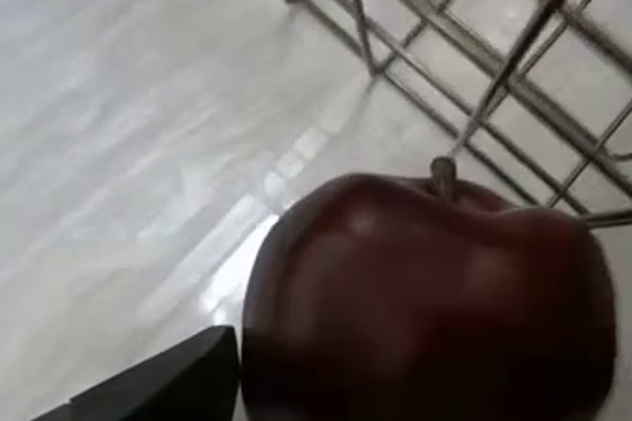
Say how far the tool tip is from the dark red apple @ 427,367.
The fingertips are 1.9cm from the dark red apple @ 427,367.
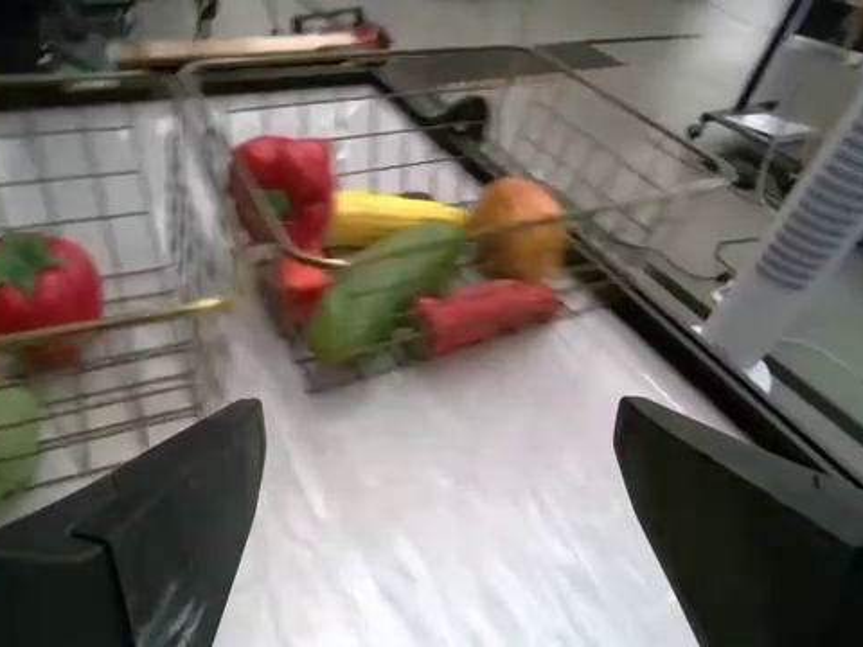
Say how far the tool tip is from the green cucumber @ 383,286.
The fingertips are 26.4cm from the green cucumber @ 383,286.
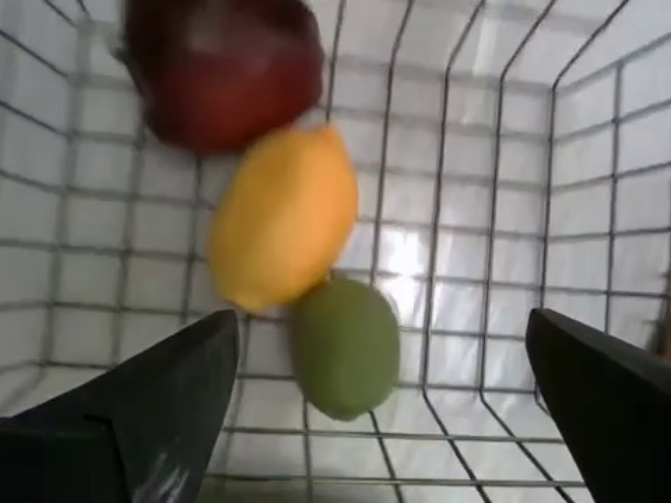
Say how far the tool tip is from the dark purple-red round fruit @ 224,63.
The fingertips are 11.0cm from the dark purple-red round fruit @ 224,63.
